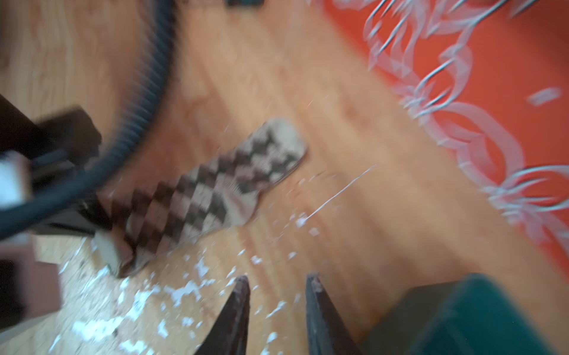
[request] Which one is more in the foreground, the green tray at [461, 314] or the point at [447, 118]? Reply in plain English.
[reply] The green tray at [461, 314] sits closer.
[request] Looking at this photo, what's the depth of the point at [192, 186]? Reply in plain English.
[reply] The camera is 0.265 m from the point at [192, 186].
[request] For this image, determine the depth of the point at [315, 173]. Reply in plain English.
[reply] Maybe 0.319 m.
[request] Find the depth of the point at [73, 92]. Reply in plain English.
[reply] That's 0.298 m.
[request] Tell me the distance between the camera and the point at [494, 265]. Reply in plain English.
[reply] The camera is 0.309 m from the point at [494, 265].
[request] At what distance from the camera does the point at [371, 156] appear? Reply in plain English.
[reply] Depth: 0.364 m.
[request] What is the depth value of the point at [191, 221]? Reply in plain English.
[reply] Estimated at 0.243 m.
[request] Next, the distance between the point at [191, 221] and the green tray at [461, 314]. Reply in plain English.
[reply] Roughly 0.329 m in a straight line.
